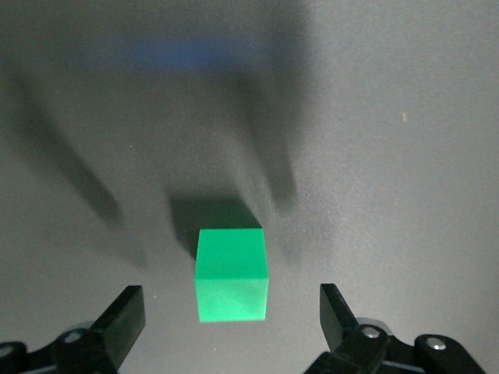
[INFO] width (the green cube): 0.034 m.
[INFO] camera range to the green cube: 0.141 m.
